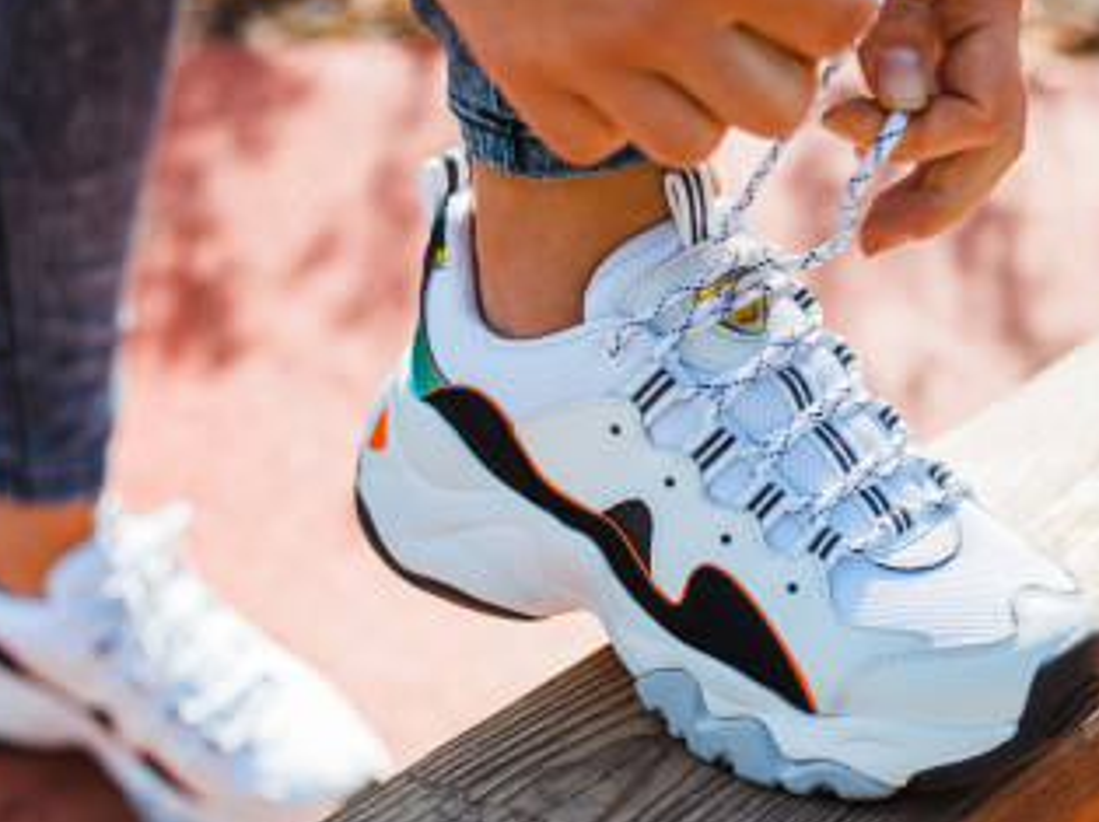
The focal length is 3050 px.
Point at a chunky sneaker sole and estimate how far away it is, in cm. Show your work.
Pixel: (607, 578)
Edges: (362, 466), (1006, 767)
Size in the image = sqrt((1006 - 362)^2 + (767 - 466)^2) = 711 px
Physical size: about 24.0 cm
Depth = focal length * physical size / size in the image = 3050 * 24.0 / 711 = 103.0 cm
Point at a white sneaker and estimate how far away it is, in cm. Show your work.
Pixel: (722, 512)
Edges: (421, 316), (1058, 729)
Size in the image = sqrt((1058 - 421)^2 + (729 - 316)^2) = 759 px
Physical size: about 25.0 cm
Depth = focal length * physical size / size in the image = 3050 * 25.0 / 759 = 100.5 cm
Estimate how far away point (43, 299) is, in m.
1.287
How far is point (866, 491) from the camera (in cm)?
100.3
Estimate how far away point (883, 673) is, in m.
0.968
